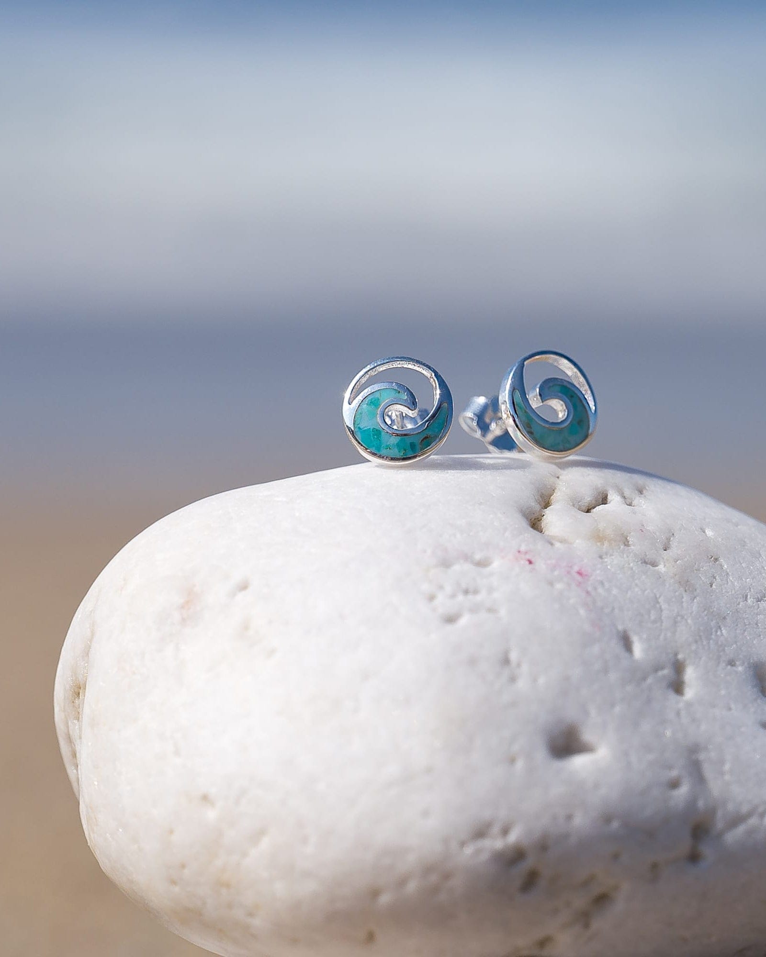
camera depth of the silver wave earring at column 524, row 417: 5.6 inches
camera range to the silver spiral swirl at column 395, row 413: 5.7 inches
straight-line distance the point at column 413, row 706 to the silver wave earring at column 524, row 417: 1.4 inches
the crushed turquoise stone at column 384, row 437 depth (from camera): 5.6 inches
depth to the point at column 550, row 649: 4.8 inches
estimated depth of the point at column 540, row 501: 5.5 inches
